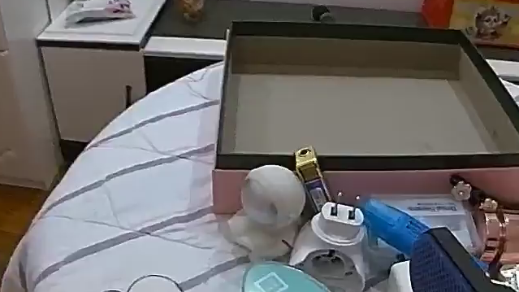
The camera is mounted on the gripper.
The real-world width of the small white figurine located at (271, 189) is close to 41 mm.
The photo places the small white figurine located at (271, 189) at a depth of 331 mm.
